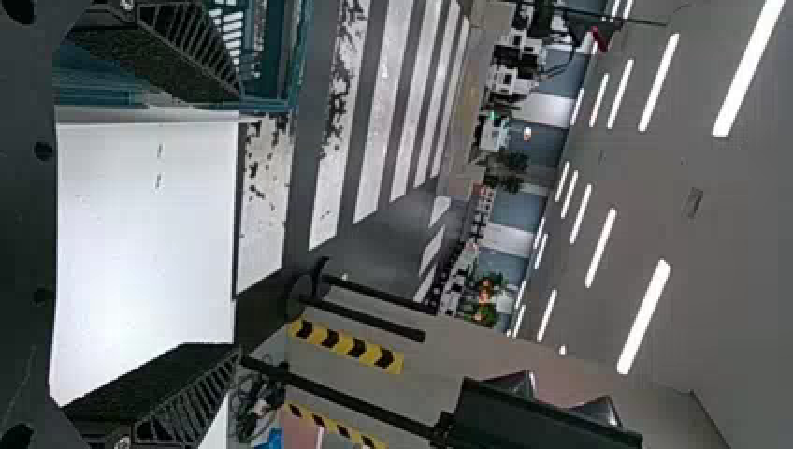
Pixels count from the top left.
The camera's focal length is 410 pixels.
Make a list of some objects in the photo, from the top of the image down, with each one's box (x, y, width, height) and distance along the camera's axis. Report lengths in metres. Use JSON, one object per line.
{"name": "ceiling light", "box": [713, 0, 73, 137], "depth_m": 3.210}
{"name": "ceiling light", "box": [638, 34, 41, 99], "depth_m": 5.187}
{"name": "ceiling light", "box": [585, 208, 32, 80], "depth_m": 5.884}
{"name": "ceiling light", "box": [617, 260, 54, 114], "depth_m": 3.690}
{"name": "black metal pole", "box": [322, 275, 112, 41], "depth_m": 3.002}
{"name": "black metal pole", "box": [301, 296, 125, 46], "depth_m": 2.439}
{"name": "yellow black striped barrier", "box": [288, 320, 116, 54], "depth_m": 2.529}
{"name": "black metal pole", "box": [241, 355, 195, 87], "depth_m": 1.806}

